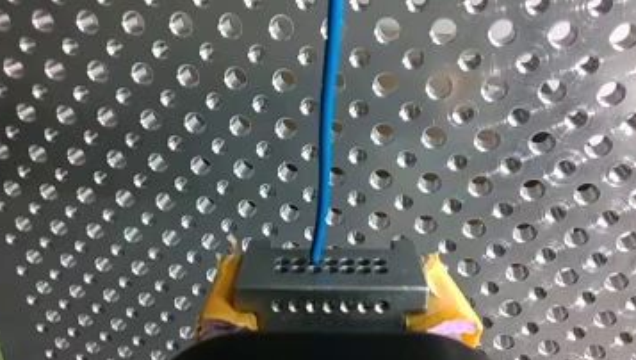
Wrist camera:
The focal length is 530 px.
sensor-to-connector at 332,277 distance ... 11 cm
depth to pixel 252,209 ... 25 cm
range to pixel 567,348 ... 24 cm
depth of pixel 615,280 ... 23 cm
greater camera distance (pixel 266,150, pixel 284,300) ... pixel 266,150
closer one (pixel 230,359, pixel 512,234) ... pixel 230,359
